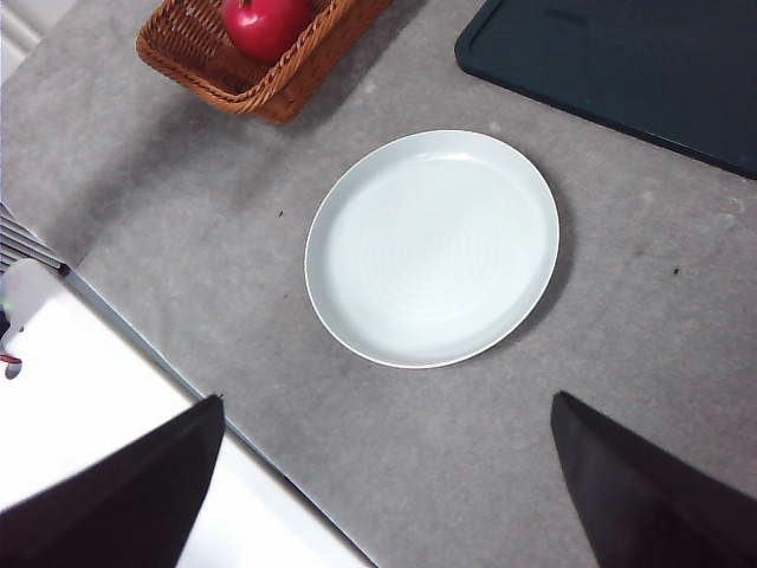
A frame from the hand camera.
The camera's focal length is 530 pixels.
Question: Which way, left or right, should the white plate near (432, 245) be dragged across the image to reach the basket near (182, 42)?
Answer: Left.

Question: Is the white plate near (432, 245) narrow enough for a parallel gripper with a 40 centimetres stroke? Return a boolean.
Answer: True

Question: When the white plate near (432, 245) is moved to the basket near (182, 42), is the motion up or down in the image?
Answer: Up.

